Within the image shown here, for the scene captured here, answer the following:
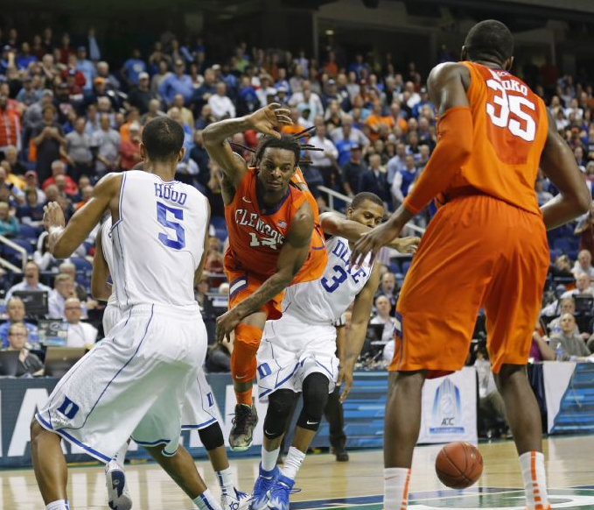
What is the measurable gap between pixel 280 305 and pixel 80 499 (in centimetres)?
246

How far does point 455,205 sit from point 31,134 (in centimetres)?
1403

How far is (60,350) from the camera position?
37.7ft

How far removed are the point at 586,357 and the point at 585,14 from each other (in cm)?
1728

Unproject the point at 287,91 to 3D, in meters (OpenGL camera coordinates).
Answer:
(-0.21, 3.48, -22.75)

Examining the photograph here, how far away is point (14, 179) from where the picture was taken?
16.8 m

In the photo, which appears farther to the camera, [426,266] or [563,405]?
[563,405]

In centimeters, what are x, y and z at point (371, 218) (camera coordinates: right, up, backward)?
(54, 26, -775)

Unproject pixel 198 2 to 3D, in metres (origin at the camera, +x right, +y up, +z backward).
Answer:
(-2.60, 6.63, -28.05)

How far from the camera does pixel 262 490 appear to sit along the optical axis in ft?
22.4

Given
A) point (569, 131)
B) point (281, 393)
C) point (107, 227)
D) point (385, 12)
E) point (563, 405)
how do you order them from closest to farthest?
1. point (107, 227)
2. point (281, 393)
3. point (563, 405)
4. point (569, 131)
5. point (385, 12)

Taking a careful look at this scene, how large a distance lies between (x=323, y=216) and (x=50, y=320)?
20.1 feet

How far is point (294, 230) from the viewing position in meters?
6.40

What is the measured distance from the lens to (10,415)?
1070 cm

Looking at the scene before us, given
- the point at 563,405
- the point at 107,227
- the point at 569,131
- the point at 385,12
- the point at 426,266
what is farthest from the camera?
the point at 385,12

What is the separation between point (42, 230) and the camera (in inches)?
630

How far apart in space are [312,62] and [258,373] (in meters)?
18.5

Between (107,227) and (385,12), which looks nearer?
(107,227)

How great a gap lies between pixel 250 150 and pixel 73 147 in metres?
11.3

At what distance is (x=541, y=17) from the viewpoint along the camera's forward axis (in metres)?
29.1

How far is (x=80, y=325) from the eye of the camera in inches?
500

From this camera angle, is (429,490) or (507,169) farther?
(429,490)

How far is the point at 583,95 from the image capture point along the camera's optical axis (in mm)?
28656
